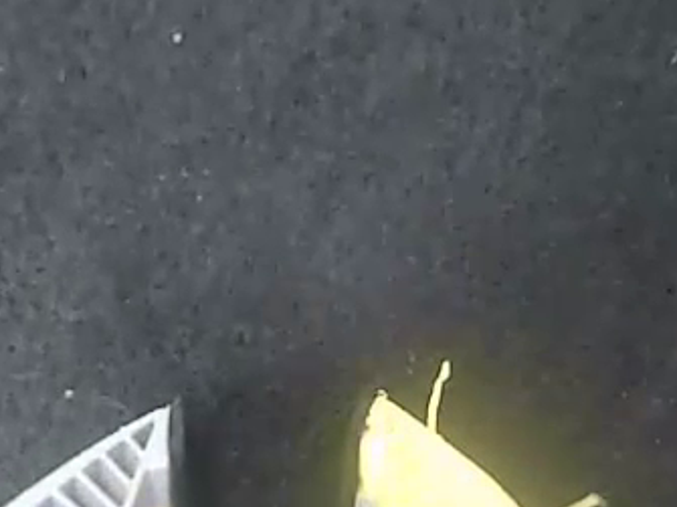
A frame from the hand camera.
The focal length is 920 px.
Q1. Estimate how far from the lens the bench seen at [47, 81] is. Reply in plain English.
A1. The bench seen at [47, 81] sits about 11.1 centimeters away.

Q2. Estimate the distance between the camera and the point at [296, 505]. Reply in plain English.
A2. About 11.9 centimeters from the camera.

Q3. camera to the point at [524, 312] distance pls
Reply in plain English.
A3. That's 12.0 centimeters.

Q4. What is the depth value of the point at [261, 481]? Reply in plain English.
A4. It's roughly 11.8 centimeters from the lens.

Q5. In this picture, how far from the camera is the point at [471, 308]? Reply in plain English.
A5. That's 11.9 centimeters.

Q6. depth from camera for the point at [524, 164]
Reply in plain English.
A6. Somewhere near 11.9 centimeters.

Q7. Give the 3D distance separating the bench seen at [47, 81] and the point at [653, 59]. Reply in plain English.
A7. approx 7.5 centimeters

Q8. Need depth of the point at [627, 493] from the camera. Reply in plain English.
A8. It's 12.4 centimeters away.

